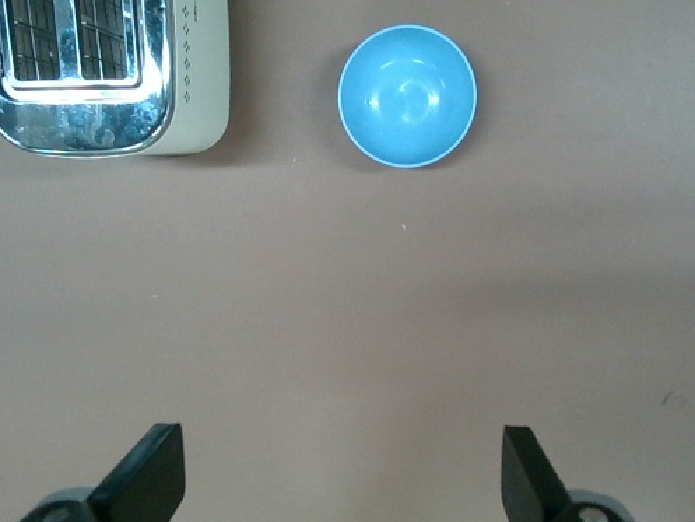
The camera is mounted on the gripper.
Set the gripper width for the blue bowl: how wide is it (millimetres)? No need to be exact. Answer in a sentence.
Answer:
It's about 137 mm across.
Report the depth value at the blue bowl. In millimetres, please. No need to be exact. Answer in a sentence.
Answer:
I'd say 564 mm.
